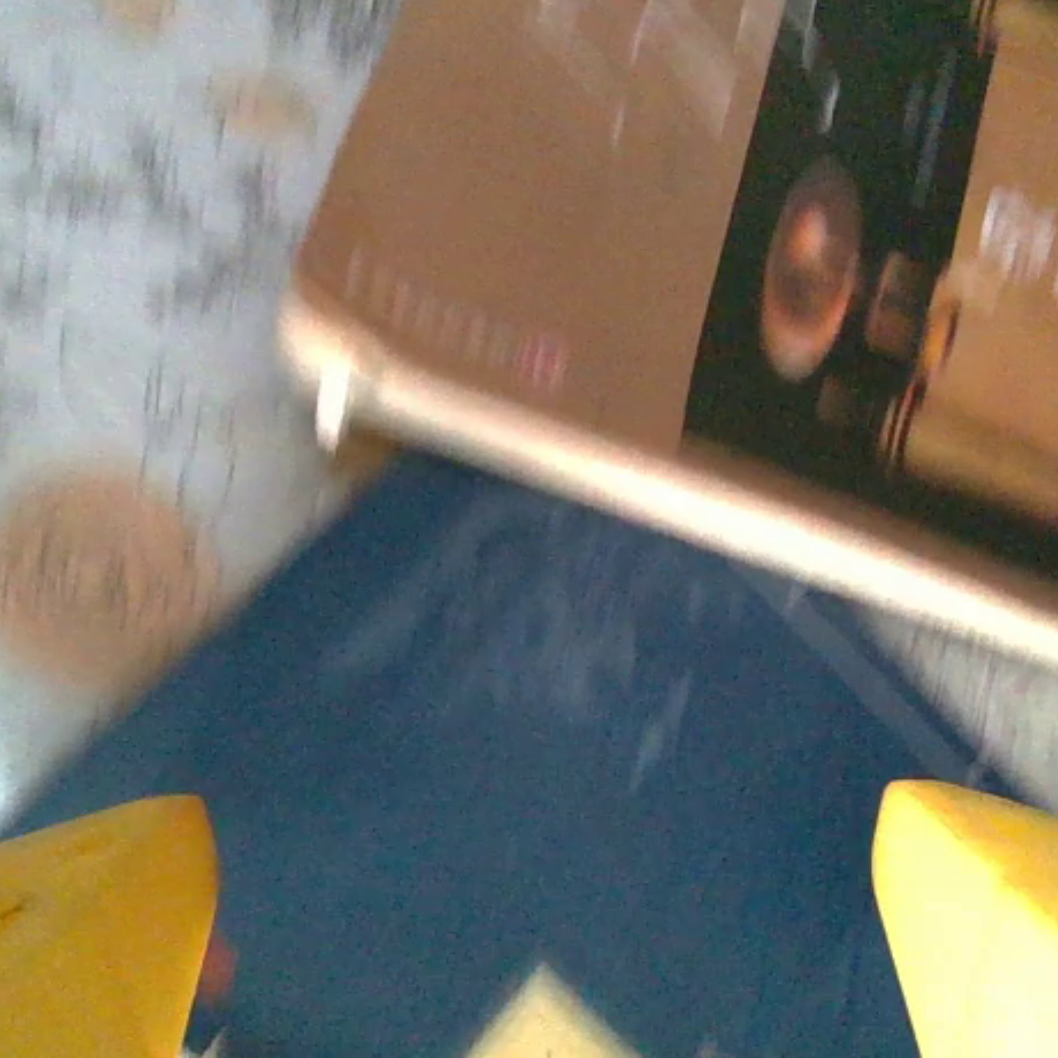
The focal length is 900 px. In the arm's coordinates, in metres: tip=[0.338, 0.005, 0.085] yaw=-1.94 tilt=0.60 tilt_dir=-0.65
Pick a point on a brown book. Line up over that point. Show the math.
Brown book: pixel (833, 265)
Where the gripper would land: (480, 755)
Offset right in the picture ≈ 0.061 m
Offset up in the picture ≈ 0.084 m
Picture right, in the arm's axes = (cos(yaw), sin(yaw)) = (cos(-1.94), sin(-1.94)) = (-0.361, -0.933)
Picture up, in the arm's axes = (-sin(yaw), cos(yaw)) = (0.933, -0.361)
Move = offset right * picture right + offset up * picture up = 0.061 * (-0.361, -0.933) + 0.084 * (0.933, -0.361) = (0.056, -0.087) m
Goal = tip + move = (0.338, 0.005) + (0.056, -0.087) = (0.394, -0.082) m
Distance to move = sqrt(0.056^2 + (-0.087)^2) = 0.103 m
Lined up before moving (within 0.02 m)? 0.103 >= 0.02, so no
